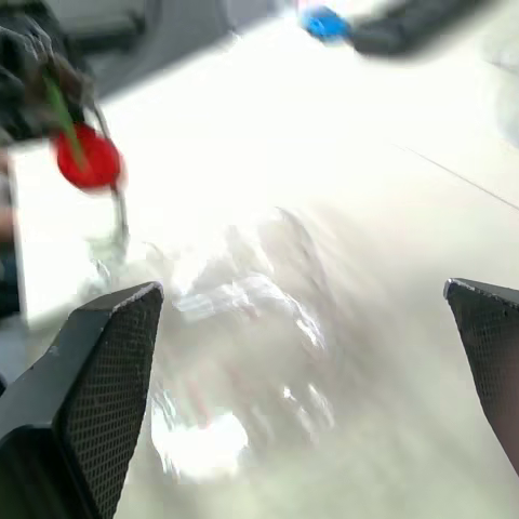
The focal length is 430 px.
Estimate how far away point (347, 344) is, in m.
0.275
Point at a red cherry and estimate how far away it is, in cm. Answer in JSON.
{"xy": [97, 172], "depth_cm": 15.4}
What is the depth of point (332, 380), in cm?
26.2
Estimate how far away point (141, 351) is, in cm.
8.5
